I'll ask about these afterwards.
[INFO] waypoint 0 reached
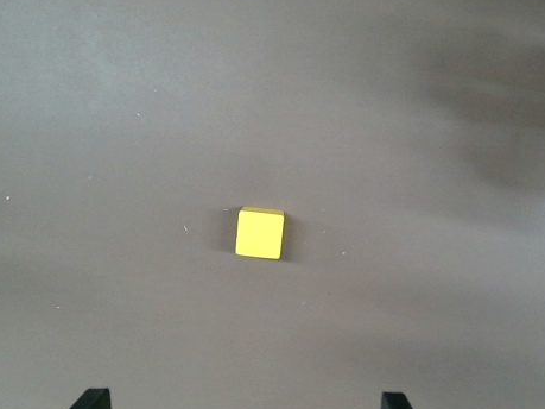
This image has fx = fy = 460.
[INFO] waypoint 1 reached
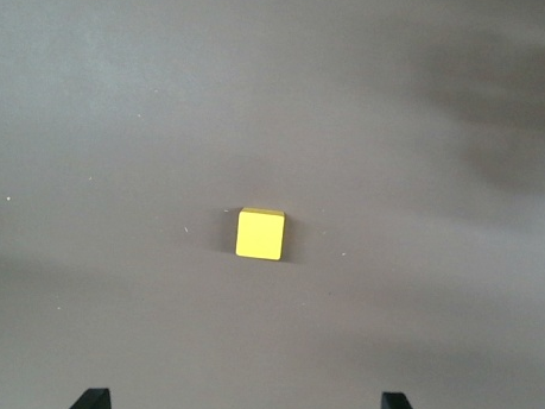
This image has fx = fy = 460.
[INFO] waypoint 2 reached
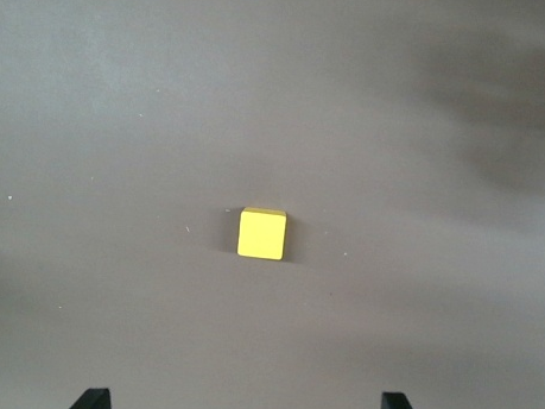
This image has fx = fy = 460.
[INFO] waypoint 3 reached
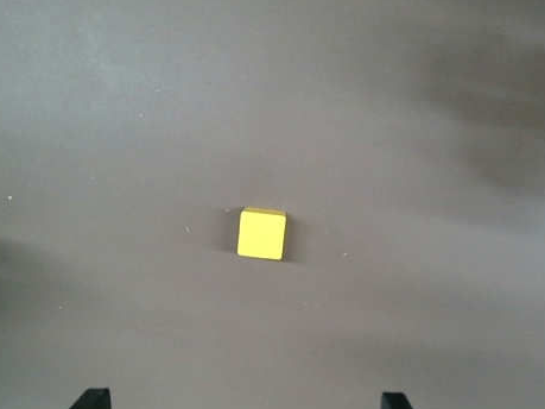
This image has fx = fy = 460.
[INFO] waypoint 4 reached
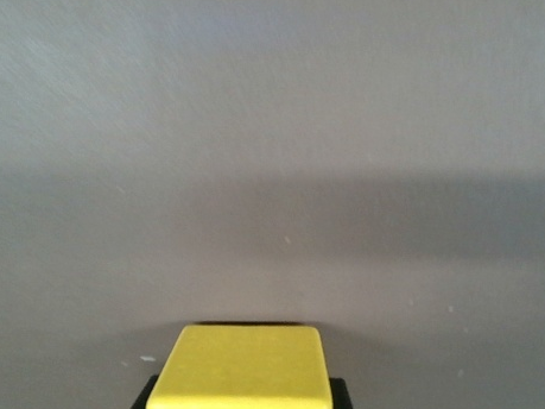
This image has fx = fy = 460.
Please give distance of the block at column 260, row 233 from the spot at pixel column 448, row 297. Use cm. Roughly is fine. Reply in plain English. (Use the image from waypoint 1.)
25cm or so.

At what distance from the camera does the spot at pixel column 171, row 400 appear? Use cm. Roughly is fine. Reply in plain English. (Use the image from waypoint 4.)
About 12cm from the camera.

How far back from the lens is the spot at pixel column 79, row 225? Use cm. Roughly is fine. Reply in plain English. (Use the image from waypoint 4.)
17cm, roughly.

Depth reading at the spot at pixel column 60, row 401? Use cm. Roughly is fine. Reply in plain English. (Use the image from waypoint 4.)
Around 18cm.

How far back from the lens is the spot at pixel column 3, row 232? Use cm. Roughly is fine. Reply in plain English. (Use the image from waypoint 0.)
Depth: 57cm.

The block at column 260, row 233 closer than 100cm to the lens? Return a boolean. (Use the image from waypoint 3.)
True

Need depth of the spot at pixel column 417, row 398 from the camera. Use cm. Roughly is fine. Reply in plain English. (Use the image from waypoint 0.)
The depth is 57cm.

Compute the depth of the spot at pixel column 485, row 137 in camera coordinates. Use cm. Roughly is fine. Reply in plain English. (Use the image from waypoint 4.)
I'd estimate 16cm.

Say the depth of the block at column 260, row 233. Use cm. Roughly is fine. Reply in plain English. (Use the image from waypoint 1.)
51cm from the camera.

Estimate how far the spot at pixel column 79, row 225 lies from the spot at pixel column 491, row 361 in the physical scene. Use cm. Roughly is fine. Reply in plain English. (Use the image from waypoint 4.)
Estimated: 17cm.

